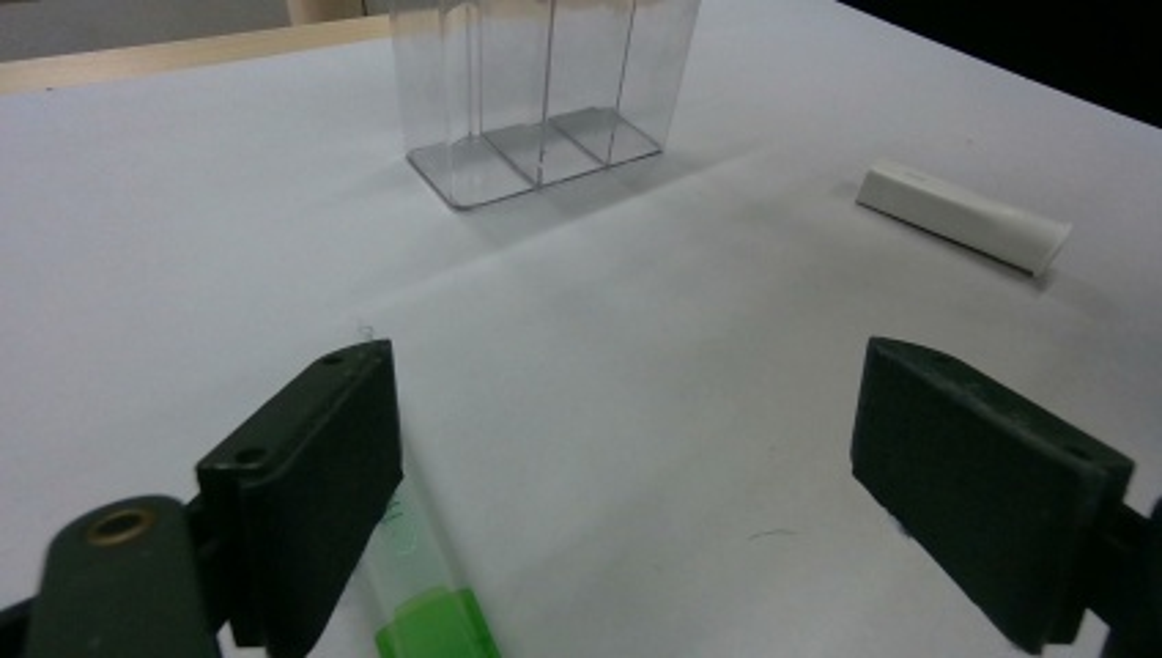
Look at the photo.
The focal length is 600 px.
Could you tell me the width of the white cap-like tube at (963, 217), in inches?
0.9 in
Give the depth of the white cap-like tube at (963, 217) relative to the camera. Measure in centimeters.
It's about 28.0 cm away.
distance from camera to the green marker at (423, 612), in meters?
Estimated at 0.136 m.
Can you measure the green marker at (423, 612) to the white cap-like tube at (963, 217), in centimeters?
Roughly 28.6 cm in a straight line.
